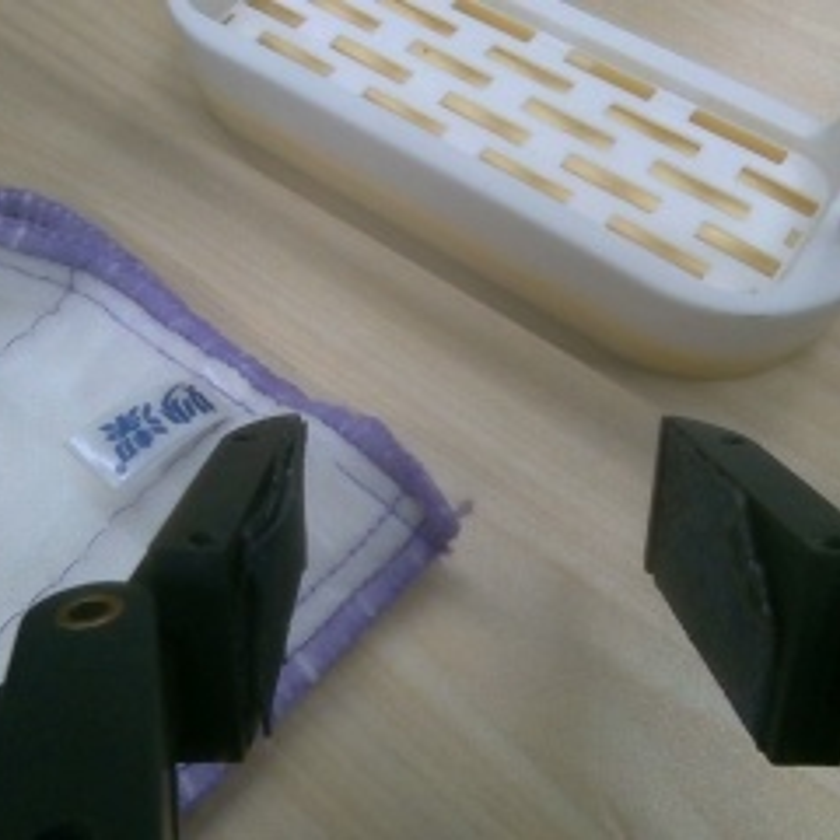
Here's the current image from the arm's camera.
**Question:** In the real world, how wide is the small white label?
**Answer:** 14 mm

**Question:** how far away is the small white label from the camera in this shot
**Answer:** 143 mm

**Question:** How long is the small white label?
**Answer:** 26 mm

